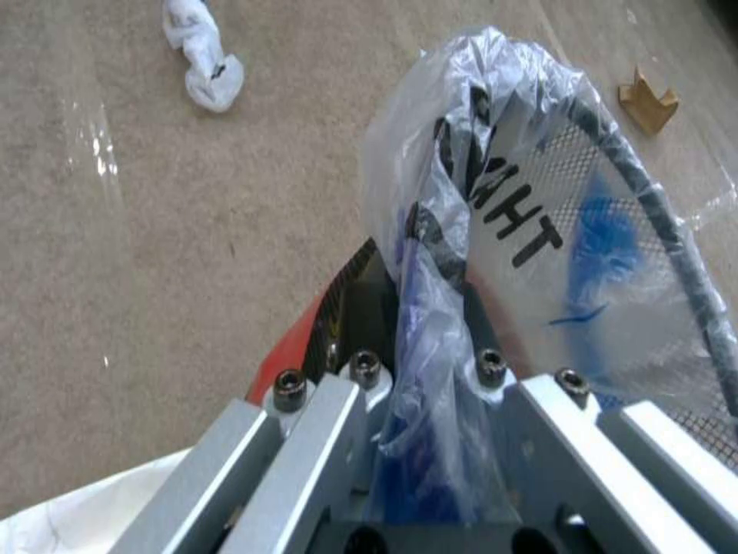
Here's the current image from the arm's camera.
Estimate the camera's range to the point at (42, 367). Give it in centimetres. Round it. I'd say 34 cm.
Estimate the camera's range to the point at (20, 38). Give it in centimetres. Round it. I'd say 43 cm.
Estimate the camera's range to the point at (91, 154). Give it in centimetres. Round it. I'd say 42 cm.
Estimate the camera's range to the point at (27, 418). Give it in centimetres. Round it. I'd say 32 cm.
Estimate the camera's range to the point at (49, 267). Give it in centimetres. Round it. I'd say 37 cm.
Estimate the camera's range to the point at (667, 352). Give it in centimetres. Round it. I'd say 19 cm.
